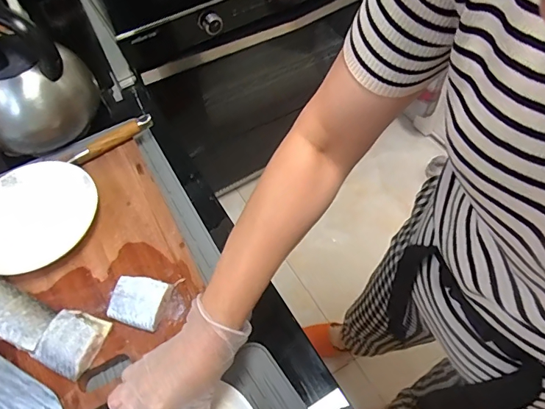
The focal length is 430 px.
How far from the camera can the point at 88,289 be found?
0.558 metres

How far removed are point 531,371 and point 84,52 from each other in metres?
1.354

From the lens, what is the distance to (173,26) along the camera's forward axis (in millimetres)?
953

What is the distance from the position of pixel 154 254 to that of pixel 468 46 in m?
0.452

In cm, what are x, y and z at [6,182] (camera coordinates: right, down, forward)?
(-39.4, -3.3, 62.5)

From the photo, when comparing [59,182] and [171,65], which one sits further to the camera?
[171,65]

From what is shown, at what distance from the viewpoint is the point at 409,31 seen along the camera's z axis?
0.306 m

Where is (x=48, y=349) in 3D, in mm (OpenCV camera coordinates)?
(-264, 171, 500)

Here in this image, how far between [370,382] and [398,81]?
116.7 centimetres

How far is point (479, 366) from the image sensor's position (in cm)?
42.6

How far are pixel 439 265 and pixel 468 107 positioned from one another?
214 mm

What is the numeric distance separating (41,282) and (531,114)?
577 mm

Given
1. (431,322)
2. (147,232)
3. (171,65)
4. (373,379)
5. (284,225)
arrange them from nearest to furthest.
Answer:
(284,225)
(431,322)
(147,232)
(171,65)
(373,379)

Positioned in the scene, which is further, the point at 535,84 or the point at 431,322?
the point at 431,322

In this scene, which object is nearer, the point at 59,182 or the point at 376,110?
the point at 376,110

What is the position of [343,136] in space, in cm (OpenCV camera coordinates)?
(6.6, -6.3, 39.9)

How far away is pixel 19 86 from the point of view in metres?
0.654

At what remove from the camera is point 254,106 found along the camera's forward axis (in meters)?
1.318

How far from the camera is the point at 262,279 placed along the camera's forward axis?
0.425 metres

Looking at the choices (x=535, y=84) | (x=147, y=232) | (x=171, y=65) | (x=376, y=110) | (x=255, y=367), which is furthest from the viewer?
(x=171, y=65)

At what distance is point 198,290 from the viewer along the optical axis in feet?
1.796

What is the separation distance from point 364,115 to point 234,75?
0.915 meters

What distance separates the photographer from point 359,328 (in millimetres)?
853
